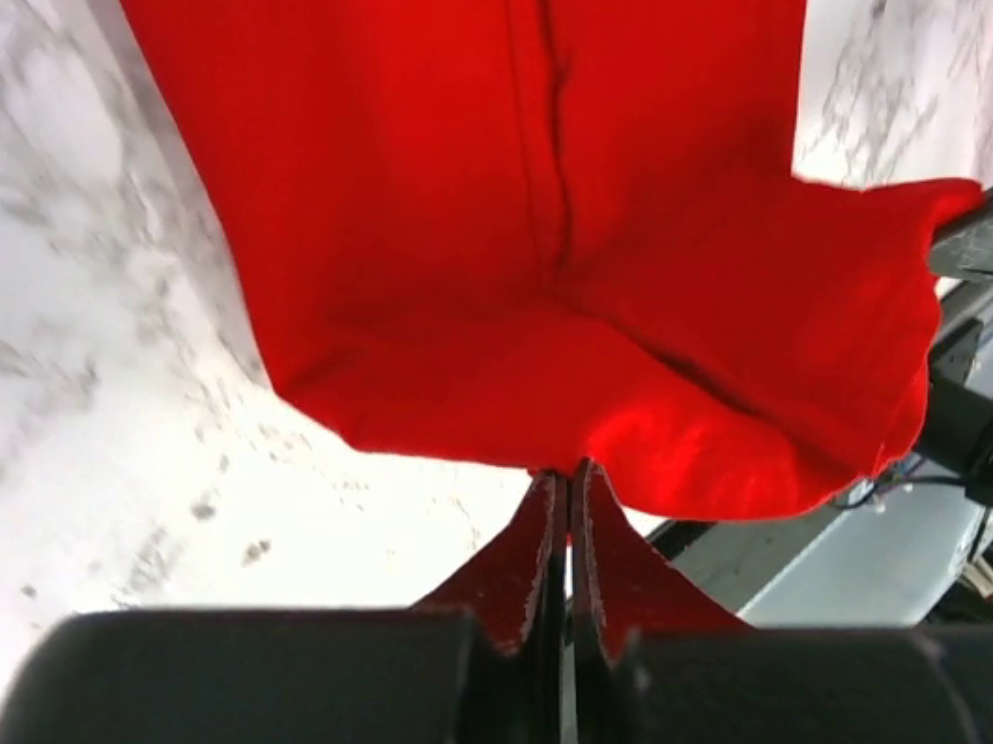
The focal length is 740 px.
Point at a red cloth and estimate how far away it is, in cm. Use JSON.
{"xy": [526, 236], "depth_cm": 24.4}
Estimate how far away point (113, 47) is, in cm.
15.2
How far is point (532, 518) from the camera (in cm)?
11.2
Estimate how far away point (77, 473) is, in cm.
18.5
